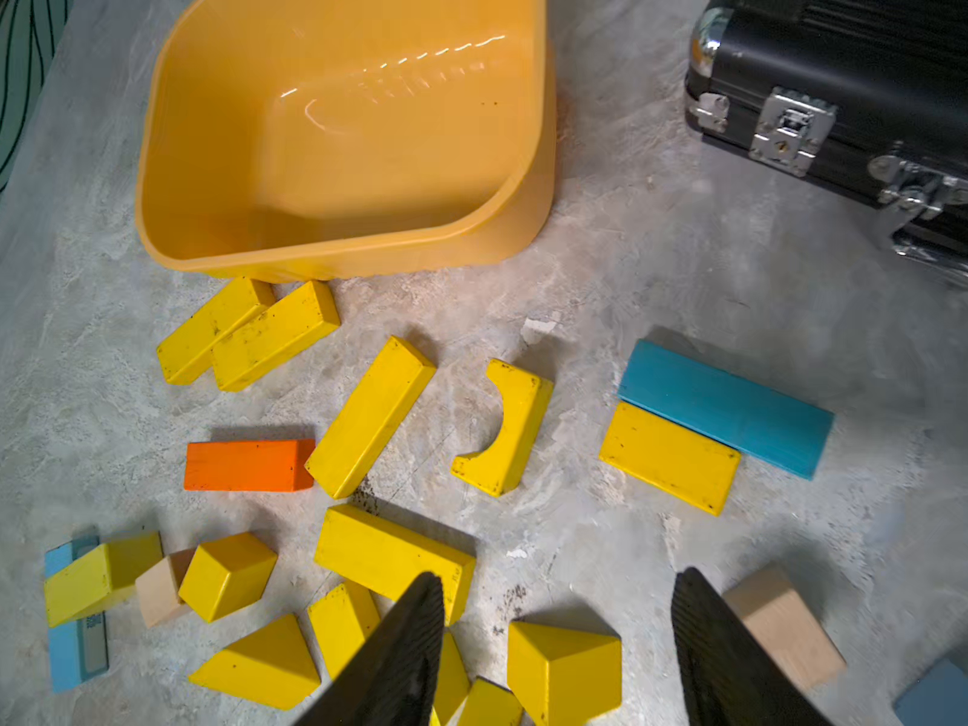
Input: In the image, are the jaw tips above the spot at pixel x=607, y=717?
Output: Yes.
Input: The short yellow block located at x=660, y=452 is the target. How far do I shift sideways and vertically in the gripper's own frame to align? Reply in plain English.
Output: To center the short yellow block located at x=660, y=452 on the tool axis, the gripper moves 54 mm right and 34 mm down.
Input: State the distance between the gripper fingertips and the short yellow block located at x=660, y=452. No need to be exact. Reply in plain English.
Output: From the end effector fingertips to the short yellow block located at x=660, y=452 it is 112 mm.
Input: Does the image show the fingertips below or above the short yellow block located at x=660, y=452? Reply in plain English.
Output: In the image, the fingertips are below the short yellow block located at x=660, y=452.
